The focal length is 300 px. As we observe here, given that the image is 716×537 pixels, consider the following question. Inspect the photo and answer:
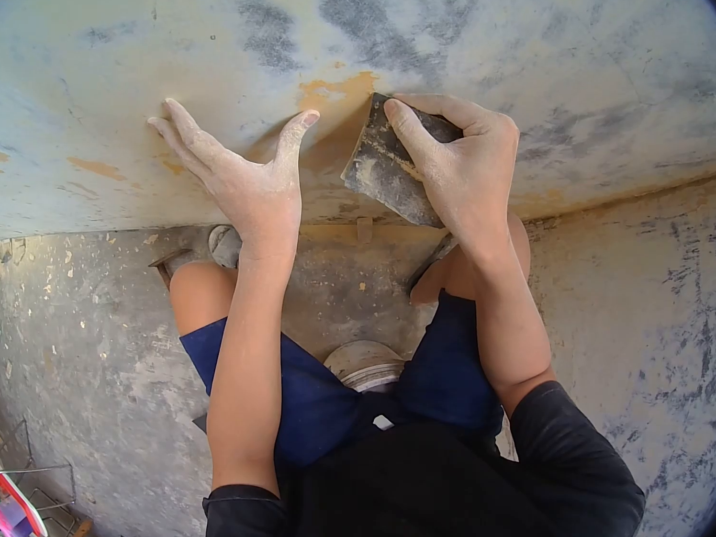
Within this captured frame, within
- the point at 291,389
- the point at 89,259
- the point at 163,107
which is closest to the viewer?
the point at 163,107

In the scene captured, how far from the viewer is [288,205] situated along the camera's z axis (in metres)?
0.248

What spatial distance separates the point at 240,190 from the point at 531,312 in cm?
30.0

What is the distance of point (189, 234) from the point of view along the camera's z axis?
0.803 meters

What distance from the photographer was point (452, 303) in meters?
0.436

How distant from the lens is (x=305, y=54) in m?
0.161

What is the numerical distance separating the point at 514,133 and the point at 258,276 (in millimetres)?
239

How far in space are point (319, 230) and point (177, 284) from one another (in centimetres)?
54.4

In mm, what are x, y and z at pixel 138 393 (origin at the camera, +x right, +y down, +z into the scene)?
(-777, 461, 768)

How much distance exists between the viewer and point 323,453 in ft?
1.111

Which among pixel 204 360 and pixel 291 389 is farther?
pixel 291 389

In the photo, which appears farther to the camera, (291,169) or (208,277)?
(208,277)

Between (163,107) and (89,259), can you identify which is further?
(89,259)

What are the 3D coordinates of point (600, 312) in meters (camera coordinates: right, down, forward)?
(0.555, 0.102, 0.496)

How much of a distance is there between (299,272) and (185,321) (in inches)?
21.61

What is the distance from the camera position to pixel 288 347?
1.283 ft

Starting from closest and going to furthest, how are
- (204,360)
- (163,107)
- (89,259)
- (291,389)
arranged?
1. (163,107)
2. (204,360)
3. (291,389)
4. (89,259)

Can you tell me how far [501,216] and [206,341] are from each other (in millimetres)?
325

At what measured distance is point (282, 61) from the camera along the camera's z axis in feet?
0.545

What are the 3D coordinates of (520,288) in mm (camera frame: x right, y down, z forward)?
(149, 18, 241)

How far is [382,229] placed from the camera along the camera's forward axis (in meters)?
0.868

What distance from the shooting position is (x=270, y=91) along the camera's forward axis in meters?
0.203

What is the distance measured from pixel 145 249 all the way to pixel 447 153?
0.964 metres
